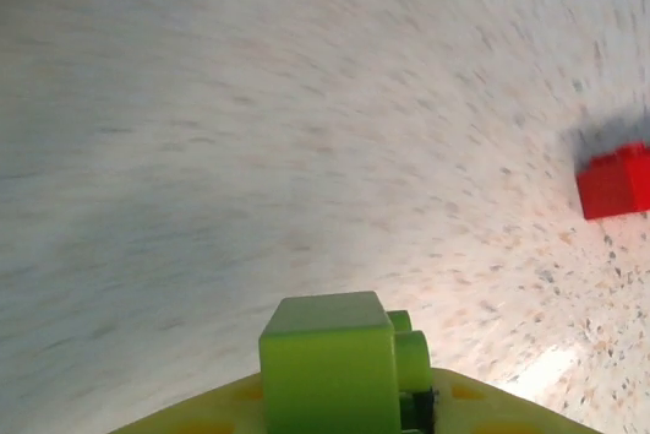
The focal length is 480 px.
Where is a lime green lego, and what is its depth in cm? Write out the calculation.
Location: (331, 394)
Edge pixels: (265, 413), (400, 402)
Apparent span = sqrt((400 - 265)^2 + (413 - 402)^2) = 135 px
Physical span ≈ 1.9 cm
Distance from the camera = focal length * physical span / apparent span = 480 * 1.9 / 135 = 6.8 cm
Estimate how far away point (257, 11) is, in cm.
18.4
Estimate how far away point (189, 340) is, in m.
0.17
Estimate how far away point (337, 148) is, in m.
0.18
